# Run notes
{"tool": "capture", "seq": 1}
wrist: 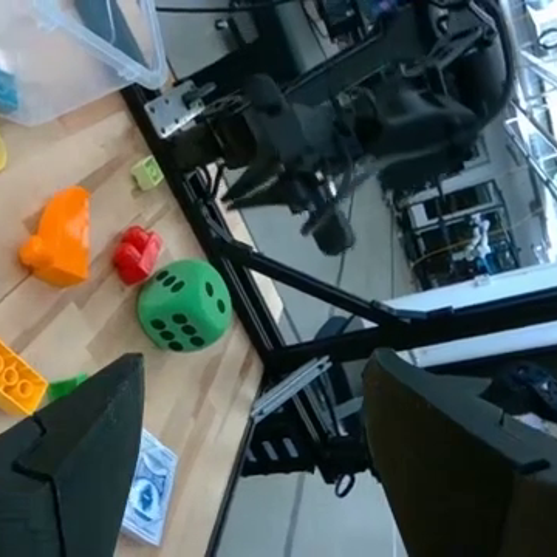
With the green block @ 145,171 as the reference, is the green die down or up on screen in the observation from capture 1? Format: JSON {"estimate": "down"}
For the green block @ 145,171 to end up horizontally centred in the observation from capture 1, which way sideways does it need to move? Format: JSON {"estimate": "right"}
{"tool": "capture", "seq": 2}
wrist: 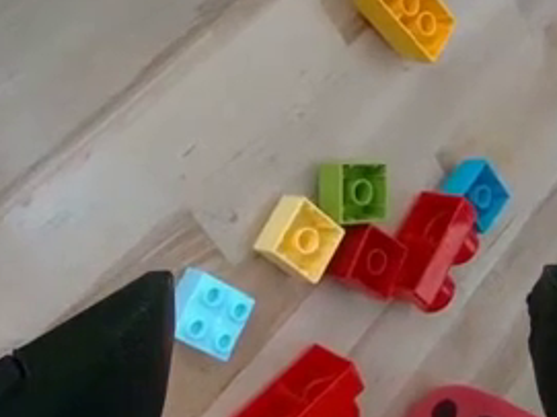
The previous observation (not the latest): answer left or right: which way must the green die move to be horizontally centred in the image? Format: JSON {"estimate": "right"}
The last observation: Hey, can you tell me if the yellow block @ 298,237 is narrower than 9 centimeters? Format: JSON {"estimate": true}
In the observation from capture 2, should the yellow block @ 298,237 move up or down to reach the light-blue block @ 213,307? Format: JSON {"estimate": "down"}
